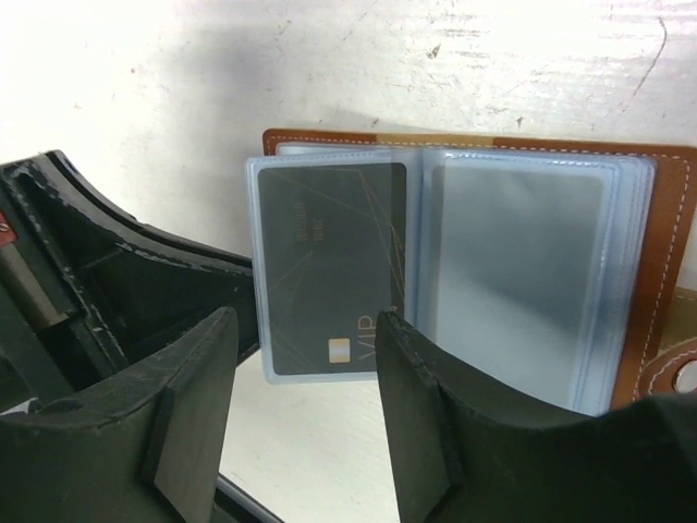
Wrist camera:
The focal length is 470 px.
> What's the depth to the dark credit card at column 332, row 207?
around 17.1 cm
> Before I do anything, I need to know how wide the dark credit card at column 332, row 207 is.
around 5.2 cm
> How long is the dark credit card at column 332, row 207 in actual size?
around 8.2 cm
